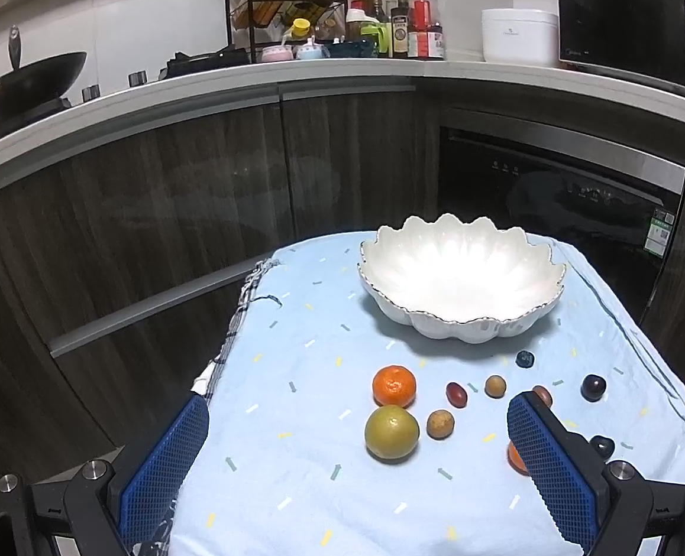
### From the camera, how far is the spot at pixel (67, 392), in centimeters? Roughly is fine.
about 58 centimeters

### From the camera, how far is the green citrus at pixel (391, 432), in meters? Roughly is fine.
about 0.28 meters

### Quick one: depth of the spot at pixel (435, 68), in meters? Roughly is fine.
about 0.73 meters

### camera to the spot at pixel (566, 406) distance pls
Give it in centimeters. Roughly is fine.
about 31 centimeters

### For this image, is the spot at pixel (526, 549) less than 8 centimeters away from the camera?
no

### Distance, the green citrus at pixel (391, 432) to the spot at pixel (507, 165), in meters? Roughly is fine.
about 0.65 meters

